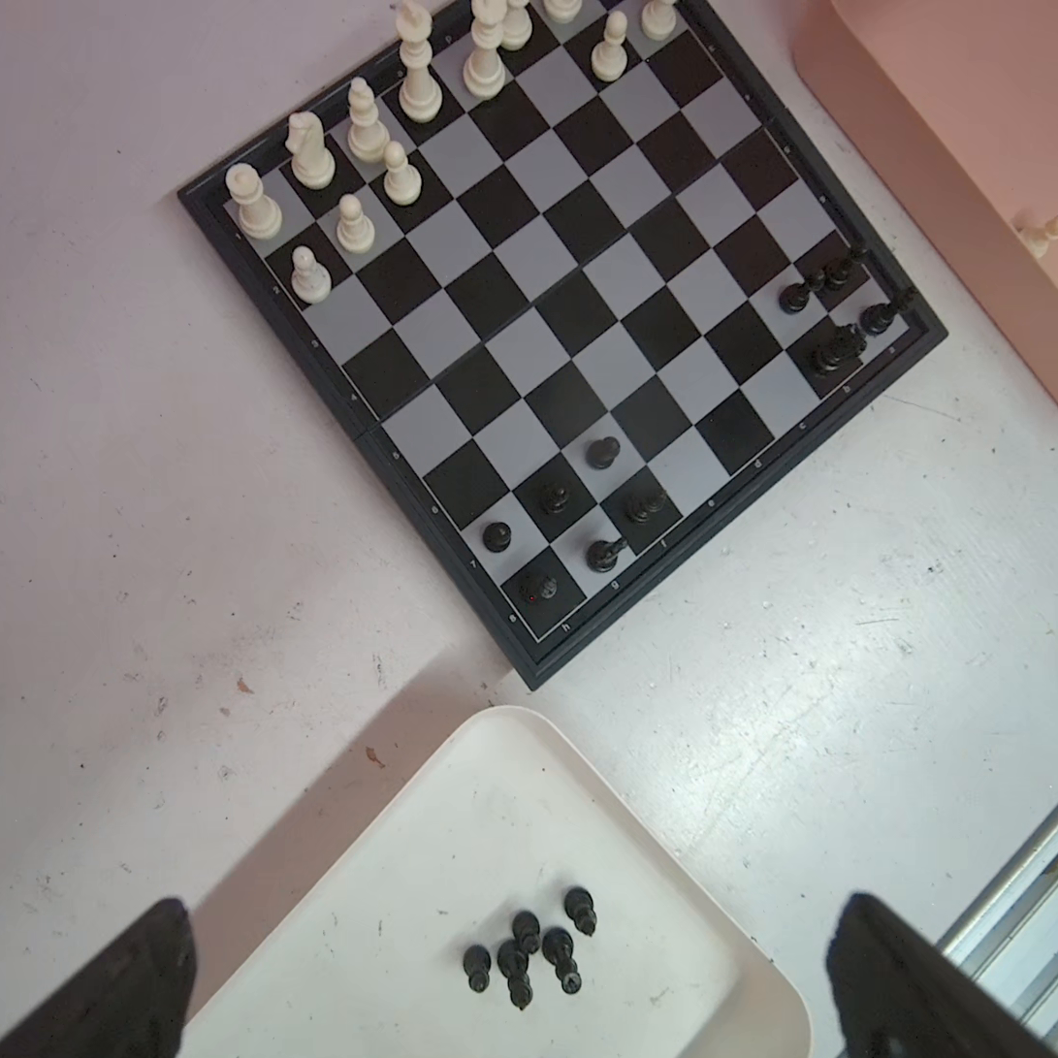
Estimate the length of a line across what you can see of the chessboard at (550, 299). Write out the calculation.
True size ~ 24.5 cm
Edges: (354, 440), (795, 124)
Size in the image = sqrt((795 - 354)**2 + (440 - 124)**2) = 543 px
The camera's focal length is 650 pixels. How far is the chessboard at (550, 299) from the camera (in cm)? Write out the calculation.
Depth = focal length * true size / size in the image = 650 * 24.5 / 543 = 29.3 cm
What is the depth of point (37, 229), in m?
0.29
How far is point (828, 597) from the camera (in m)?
0.31
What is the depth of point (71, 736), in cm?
27.9
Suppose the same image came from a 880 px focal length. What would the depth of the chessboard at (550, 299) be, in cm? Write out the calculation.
Depth = focal length * true size / size in the image = 880 * 24.5 / 543 = 39.7 cm
